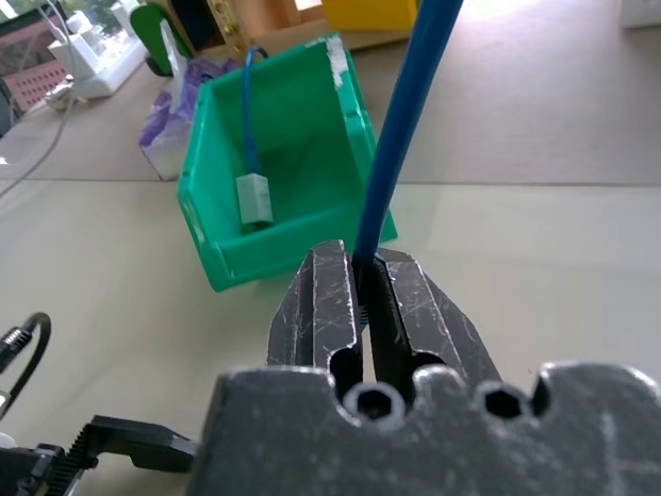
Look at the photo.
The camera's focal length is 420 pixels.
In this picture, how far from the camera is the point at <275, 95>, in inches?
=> 13.6
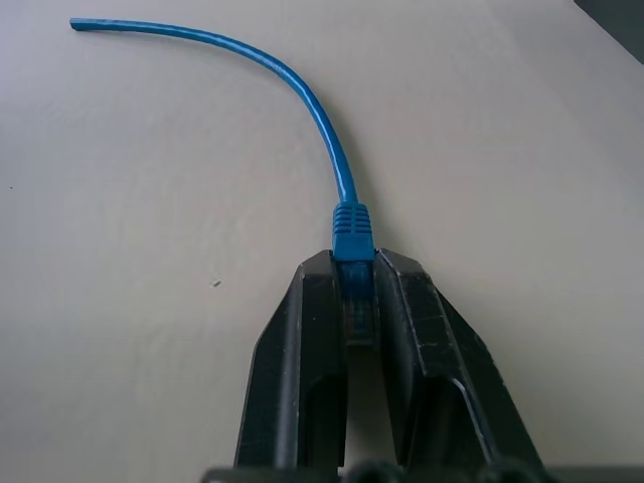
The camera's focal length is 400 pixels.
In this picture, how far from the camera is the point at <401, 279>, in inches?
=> 3.0
